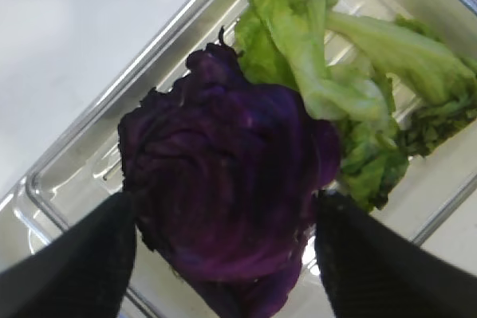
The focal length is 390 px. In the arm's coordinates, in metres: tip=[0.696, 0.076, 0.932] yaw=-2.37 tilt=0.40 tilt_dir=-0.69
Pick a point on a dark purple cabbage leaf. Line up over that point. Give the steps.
Dark purple cabbage leaf: at (226, 155)
Where the gripper would land: (229, 196)
Offset right in the picture ~ -0.001 m
Offset up in the picture ~ 0.018 m
Picture right, in the arm's axes = (cos(yaw), sin(yaw)) = (cos(-2.37), sin(-2.37)) = (-0.717, -0.697)
Picture up, in the arm's axes = (-sin(yaw), cos(yaw)) = (0.697, -0.717)
Move = offset right * picture right + offset up * picture up = -0.001 * (-0.717, -0.697) + 0.018 * (0.697, -0.717) = (0.013, -0.012) m
Target = tip + move = (0.696, 0.076) + (0.013, -0.012) = (0.709, 0.064) m
Length of the move = sqrt(0.013**2 + (-0.012)**2) = 0.018 m
Lined up already (within 0.02 m)? 0.018 < 0.02, so yes
